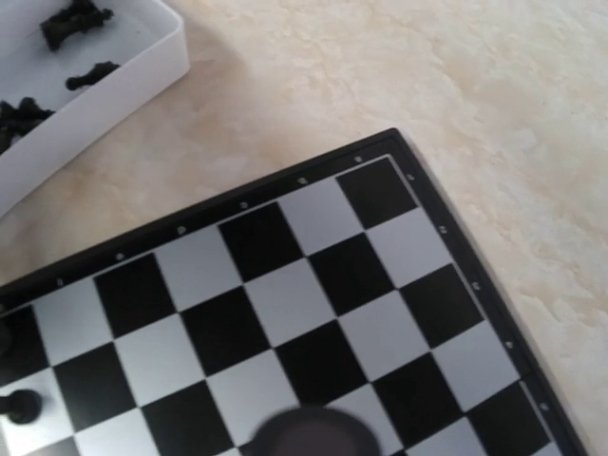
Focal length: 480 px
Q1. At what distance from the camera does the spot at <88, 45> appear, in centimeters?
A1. about 28.2 cm

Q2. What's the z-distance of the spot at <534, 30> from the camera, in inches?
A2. about 12.3 in

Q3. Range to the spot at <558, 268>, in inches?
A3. about 9.7 in

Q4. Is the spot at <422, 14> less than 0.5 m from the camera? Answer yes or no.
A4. yes

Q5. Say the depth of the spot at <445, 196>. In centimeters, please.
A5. about 25.8 cm

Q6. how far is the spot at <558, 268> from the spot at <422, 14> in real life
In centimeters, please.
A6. about 18.9 cm

